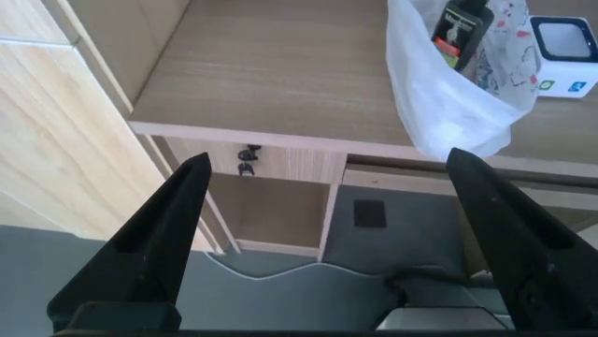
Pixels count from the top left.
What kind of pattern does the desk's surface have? Wood grain
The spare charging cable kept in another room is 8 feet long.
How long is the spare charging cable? 8 feet
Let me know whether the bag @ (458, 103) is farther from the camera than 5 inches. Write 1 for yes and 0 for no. 1
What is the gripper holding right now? Nothing
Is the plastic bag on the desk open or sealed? Open
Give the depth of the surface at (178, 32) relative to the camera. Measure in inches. ~20.5 inches
